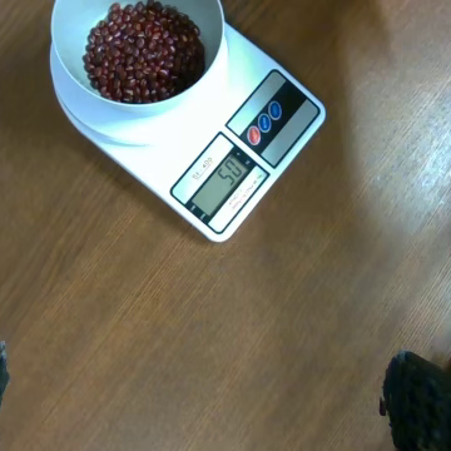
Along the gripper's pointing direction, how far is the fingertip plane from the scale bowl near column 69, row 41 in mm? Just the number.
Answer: 254
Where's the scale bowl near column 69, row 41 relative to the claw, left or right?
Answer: left
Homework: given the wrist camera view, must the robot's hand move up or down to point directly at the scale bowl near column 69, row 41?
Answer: up
